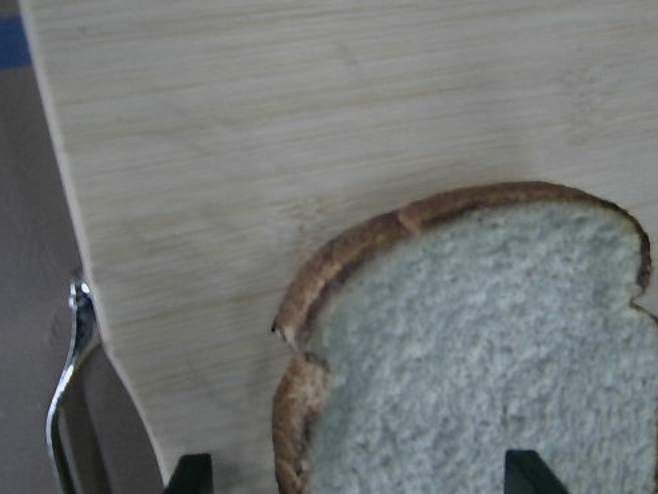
Looking through the camera, point (203,301) is about 13.7 centimetres away.
The estimated depth of point (470,374) from the camera is 15.2 centimetres.
Between point (395,91) and point (251,373), the distance is 7.3 centimetres.
The distance between the lens and point (251,373) is 14.5 centimetres.
Point (162,469) has a depth from the camera of 14.6 centimetres.
The distance between the lens and point (79,363) is 14.4 centimetres.
The straight-line distance between point (79,363) and point (203,301) is 3.5 centimetres.
